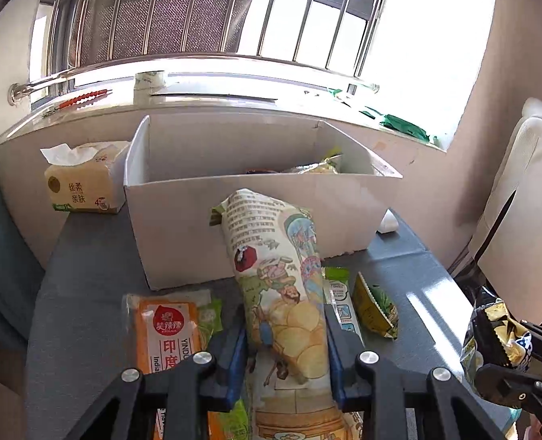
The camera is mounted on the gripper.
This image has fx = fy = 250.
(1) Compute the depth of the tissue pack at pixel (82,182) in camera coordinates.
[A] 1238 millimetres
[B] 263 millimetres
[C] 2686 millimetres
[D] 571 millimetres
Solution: B
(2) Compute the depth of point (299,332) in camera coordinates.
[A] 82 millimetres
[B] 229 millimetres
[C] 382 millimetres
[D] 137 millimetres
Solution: A
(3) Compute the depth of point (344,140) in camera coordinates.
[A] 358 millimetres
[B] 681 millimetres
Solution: A
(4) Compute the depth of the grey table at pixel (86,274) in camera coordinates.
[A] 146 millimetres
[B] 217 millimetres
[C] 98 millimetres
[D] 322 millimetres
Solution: B
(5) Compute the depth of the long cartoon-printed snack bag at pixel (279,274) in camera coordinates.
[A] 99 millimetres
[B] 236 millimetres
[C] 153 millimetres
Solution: A
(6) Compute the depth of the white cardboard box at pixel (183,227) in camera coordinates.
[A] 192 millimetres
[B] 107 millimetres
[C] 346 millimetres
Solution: A
